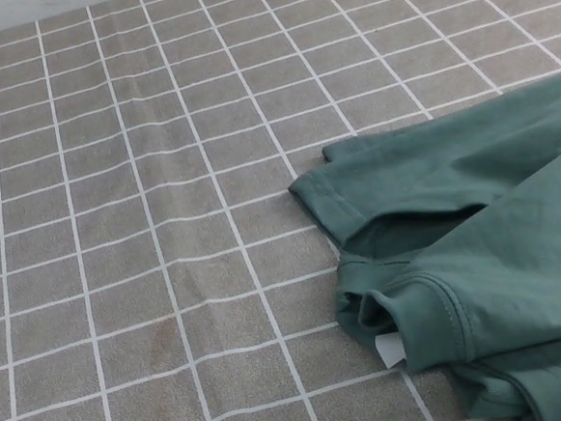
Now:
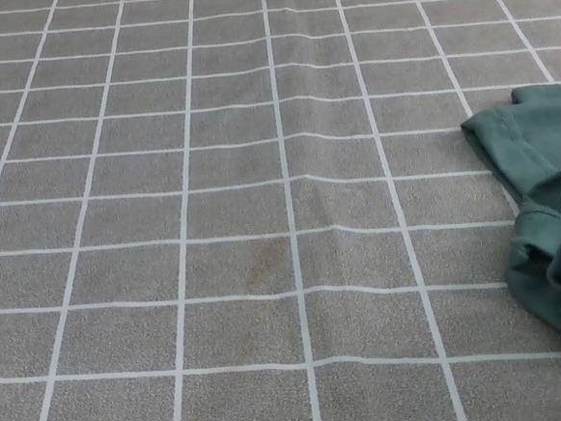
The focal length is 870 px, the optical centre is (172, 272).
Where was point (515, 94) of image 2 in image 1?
[324, 151]
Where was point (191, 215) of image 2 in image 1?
[95, 314]
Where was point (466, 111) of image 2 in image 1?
[291, 173]
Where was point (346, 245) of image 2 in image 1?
[219, 315]
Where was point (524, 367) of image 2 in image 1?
[361, 388]
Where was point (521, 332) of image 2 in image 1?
[355, 360]
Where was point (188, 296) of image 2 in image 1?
[108, 386]
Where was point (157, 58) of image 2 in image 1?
[36, 168]
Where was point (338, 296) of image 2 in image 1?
[220, 361]
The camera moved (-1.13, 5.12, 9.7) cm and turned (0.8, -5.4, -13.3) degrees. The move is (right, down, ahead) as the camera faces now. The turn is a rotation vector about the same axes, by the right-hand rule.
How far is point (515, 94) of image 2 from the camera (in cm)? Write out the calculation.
Same point in image 1: (324, 151)
Lens distortion: small
Without the rotation = (324, 151) rotated by (-0.8, 5.4, 13.3) degrees = (432, 209)
Disparity in y = 209 - 94 = 115 px
Pixels from centre = 209 - 272 = -63 px
Depth = (focal length * move down - pixels from centre * move ahead) / disparity = (870 * 5.12 - (-63) * 9.7) / 115 = (4454.4 - (-611.1)) / 115 = 5065.5 / 115 = 44.0 cm
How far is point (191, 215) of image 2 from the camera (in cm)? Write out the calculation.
Same point in image 1: (95, 314)
Lens distortion: small
Without the rotation = (95, 314) rotated by (-0.8, 5.4, 13.3) degrees = (167, 317)
Disparity in y = 317 - 215 = 102 px
Pixels from centre = 317 - 272 = 45 px
Depth = (focal length * move down - pixels from centre * move ahead) / disparity = (870 * 5.12 - 45 * 9.7) / 102 = (4454.4 - 436.5) / 102 = 4017.9 / 102 = 39.4 cm
